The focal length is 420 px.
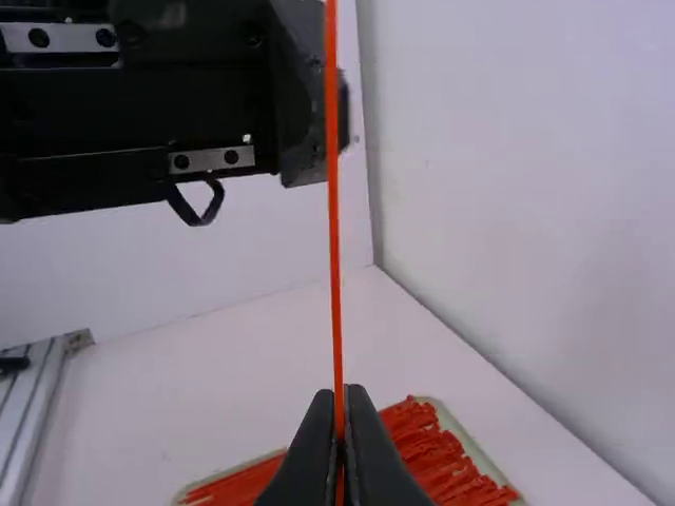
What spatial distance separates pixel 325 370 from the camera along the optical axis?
0.680m

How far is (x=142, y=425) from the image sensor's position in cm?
60.5

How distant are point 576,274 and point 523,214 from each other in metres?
0.105

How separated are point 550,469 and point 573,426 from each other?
0.094 meters

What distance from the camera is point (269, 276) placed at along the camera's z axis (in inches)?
35.25

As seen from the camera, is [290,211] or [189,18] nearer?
[189,18]

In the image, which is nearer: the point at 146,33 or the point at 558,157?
the point at 146,33

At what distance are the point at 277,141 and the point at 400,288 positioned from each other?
0.759 m

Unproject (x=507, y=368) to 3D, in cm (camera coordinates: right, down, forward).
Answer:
(27.1, 17.8, 66.1)

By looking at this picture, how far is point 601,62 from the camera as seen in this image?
40.9 cm

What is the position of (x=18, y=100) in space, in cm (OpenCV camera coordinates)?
(-10.6, -5.2, 13.6)

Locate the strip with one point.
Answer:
[333, 211]

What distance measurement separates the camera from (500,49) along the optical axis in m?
0.524

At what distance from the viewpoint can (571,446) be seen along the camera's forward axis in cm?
52.0

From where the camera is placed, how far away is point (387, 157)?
864 millimetres

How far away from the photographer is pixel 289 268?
908 millimetres

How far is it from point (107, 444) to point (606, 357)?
668 millimetres

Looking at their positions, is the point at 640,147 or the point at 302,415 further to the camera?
the point at 302,415
